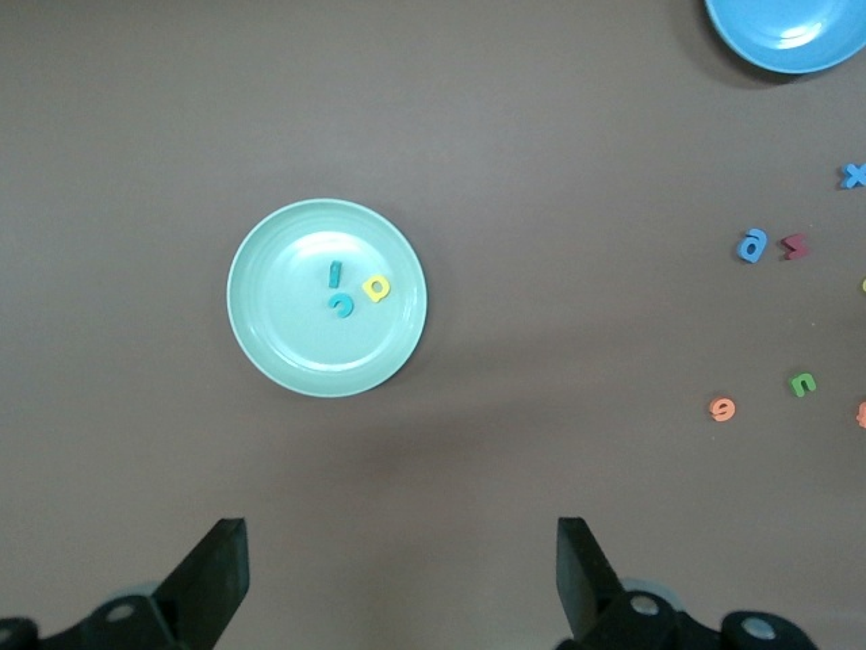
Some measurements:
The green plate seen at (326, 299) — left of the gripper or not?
yes
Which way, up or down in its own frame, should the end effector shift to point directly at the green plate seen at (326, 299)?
up
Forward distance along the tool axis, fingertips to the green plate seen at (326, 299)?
382 millimeters
